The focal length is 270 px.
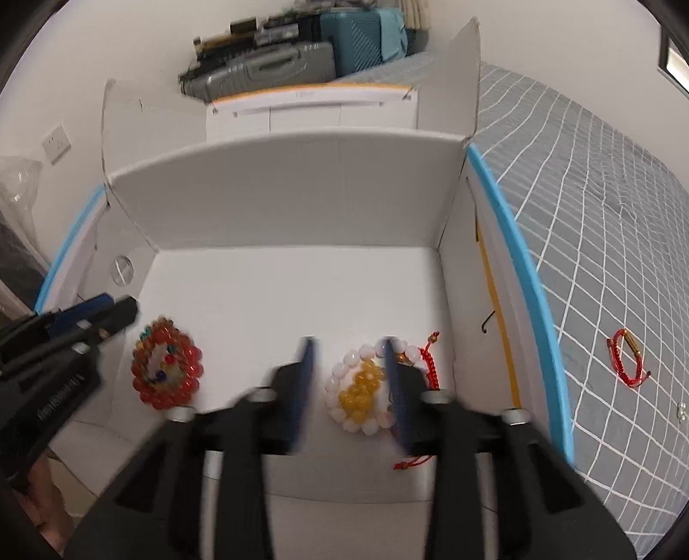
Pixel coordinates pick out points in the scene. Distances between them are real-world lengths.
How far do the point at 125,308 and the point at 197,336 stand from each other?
96 mm

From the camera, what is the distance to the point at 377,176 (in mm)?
188

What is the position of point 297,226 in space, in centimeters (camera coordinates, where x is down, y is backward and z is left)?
(-4.9, -23.6, 4.3)

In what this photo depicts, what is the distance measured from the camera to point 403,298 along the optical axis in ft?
0.728

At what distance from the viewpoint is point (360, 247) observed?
0.255 metres

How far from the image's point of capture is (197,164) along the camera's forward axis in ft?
0.584

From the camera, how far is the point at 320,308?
0.729 feet

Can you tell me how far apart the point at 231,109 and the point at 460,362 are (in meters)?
0.464

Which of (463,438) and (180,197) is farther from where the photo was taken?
(180,197)

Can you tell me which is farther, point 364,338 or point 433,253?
point 433,253

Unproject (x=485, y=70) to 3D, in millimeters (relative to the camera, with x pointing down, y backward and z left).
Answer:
(-753, -634, -495)

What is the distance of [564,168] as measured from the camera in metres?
0.369

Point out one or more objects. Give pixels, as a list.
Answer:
- grey checked cover (582, 214)
- red cord bracelet (429, 363)

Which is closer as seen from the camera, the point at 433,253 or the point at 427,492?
the point at 427,492

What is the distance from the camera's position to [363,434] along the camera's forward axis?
164 millimetres

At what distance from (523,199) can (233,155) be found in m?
0.357

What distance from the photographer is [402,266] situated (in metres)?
0.240

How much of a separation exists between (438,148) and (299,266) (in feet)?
0.519
